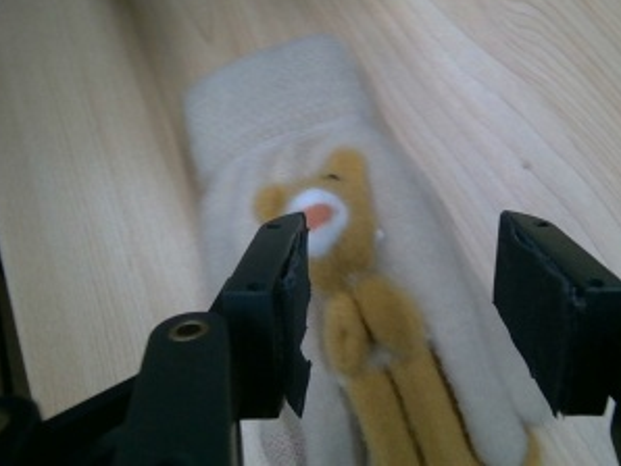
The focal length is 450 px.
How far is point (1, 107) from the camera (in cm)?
22.9
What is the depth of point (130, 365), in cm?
18.6
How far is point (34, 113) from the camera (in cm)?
22.7
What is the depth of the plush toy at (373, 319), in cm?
15.0
